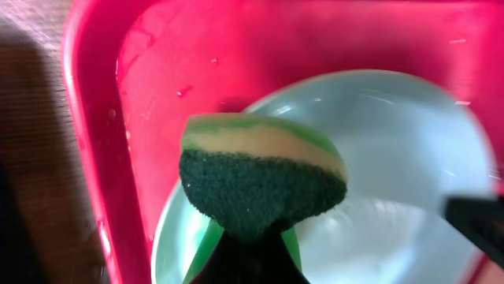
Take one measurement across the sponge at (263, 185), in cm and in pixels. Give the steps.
Real size ~ 3.8 cm
Endpoints: (263, 117), (263, 234)
Size in the image = 234 - 117 = 117 px
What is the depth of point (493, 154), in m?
0.17
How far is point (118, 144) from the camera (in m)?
0.11
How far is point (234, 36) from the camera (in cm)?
11.2
